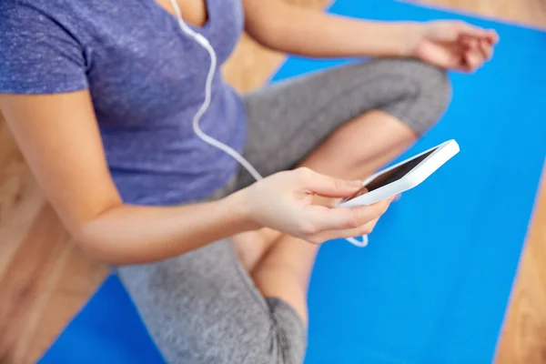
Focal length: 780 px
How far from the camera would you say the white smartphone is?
Around 63.7 cm.
